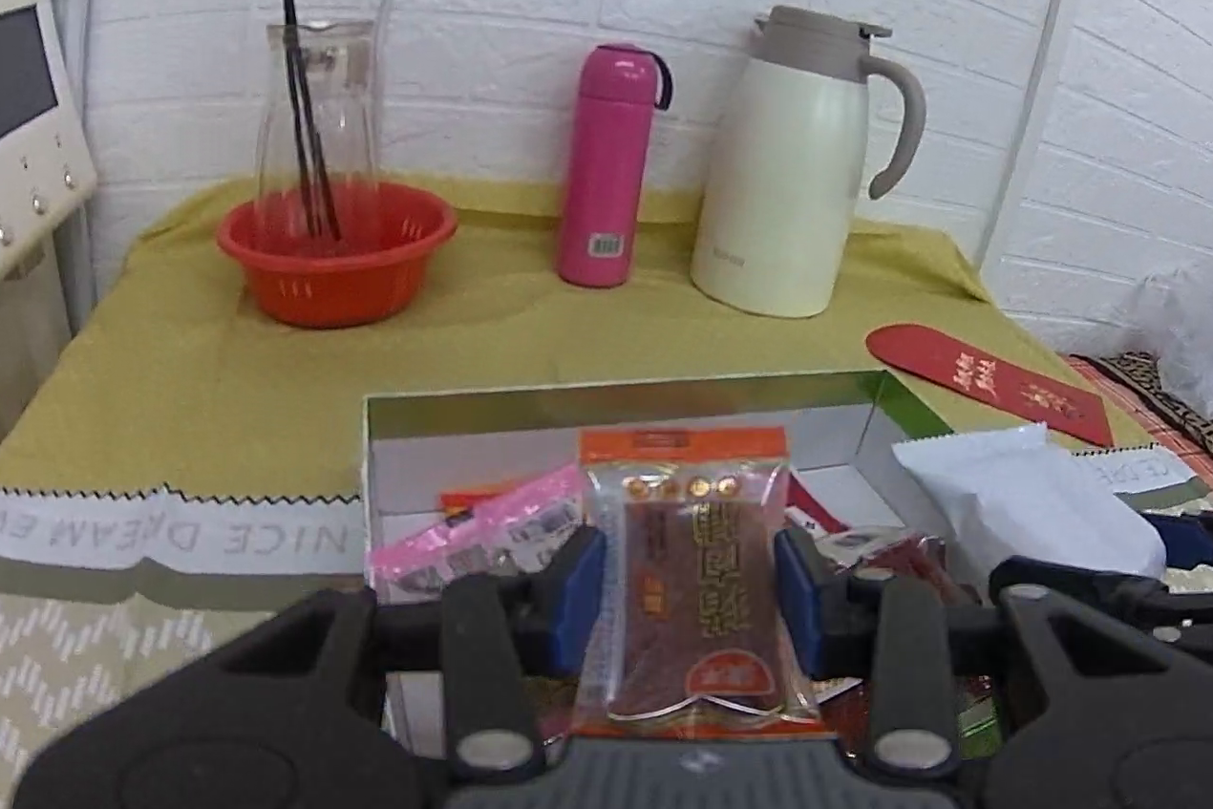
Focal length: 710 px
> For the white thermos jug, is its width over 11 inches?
nope
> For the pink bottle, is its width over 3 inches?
nope
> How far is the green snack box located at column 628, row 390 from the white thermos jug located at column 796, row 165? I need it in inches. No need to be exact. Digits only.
12
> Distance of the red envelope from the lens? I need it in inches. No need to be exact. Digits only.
23
